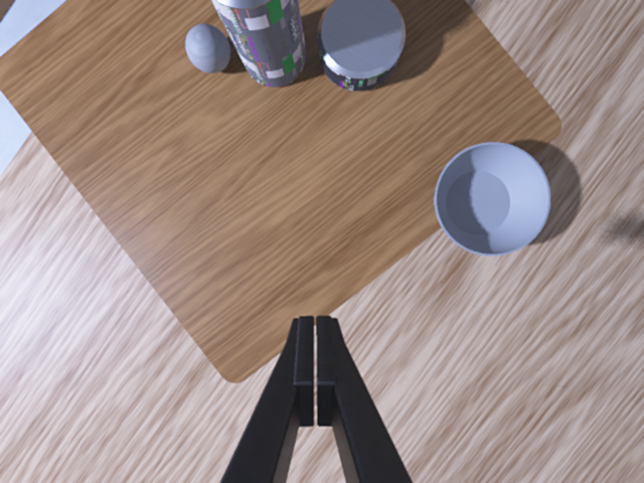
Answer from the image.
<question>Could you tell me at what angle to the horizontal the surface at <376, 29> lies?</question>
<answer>0°</answer>
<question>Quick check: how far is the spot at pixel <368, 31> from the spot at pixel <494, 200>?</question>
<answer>21 centimeters</answer>
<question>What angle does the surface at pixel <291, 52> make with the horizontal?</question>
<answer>90°</answer>
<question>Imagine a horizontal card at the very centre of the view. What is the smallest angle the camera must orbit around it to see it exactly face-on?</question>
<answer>2°</answer>
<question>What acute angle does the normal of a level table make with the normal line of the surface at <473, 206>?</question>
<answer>0°</answer>
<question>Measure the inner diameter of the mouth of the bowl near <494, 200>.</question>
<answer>10 centimeters</answer>
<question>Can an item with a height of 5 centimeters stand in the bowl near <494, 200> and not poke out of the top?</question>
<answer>No</answer>
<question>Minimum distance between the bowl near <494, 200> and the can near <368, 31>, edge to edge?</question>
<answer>11 centimeters</answer>
